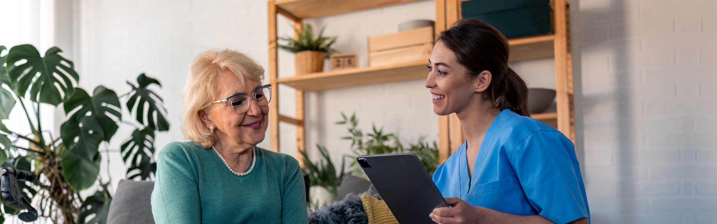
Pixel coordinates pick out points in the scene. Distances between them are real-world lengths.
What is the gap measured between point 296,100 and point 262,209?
1.98 metres

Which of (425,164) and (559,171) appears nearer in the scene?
(559,171)

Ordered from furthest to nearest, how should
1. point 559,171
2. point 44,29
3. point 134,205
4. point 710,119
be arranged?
1. point 44,29
2. point 710,119
3. point 134,205
4. point 559,171

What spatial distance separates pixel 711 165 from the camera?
2.65 m

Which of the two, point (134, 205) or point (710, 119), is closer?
point (134, 205)

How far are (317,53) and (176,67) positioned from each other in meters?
1.23

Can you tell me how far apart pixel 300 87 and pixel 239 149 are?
5.85 feet

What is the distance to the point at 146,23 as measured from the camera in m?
3.91

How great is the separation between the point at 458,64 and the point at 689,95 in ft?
6.02

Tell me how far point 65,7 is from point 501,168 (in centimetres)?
377

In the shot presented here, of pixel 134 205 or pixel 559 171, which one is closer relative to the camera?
pixel 559 171

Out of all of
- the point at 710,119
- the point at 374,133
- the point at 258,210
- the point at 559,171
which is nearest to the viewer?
the point at 559,171

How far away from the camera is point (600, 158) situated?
2.81 metres

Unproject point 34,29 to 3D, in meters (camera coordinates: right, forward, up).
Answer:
(-2.18, 3.70, 0.56)

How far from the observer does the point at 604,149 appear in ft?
9.21

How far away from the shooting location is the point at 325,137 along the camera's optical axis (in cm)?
340

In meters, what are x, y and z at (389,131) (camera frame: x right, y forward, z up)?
(0.18, 3.23, -0.11)

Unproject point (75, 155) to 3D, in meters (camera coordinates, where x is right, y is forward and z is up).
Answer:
(-1.38, 2.68, -0.21)

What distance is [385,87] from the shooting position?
10.7 feet

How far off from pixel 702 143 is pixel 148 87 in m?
3.37

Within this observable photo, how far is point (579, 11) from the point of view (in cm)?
289

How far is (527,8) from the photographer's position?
2539 millimetres

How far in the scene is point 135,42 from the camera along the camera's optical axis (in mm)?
3932
